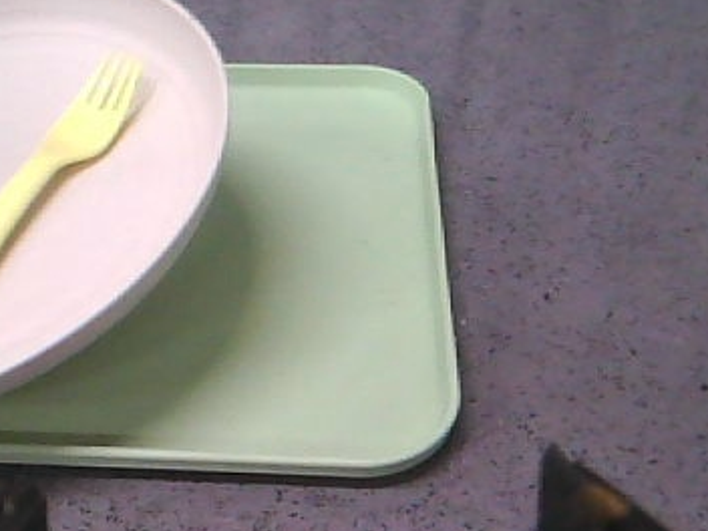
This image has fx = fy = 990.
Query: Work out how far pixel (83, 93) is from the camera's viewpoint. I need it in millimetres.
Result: 400 mm
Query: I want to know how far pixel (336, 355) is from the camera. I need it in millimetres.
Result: 367 mm
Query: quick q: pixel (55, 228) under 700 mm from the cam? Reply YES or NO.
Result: YES
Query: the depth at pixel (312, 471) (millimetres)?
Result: 317 mm
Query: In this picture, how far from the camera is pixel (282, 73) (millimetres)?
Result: 518 mm
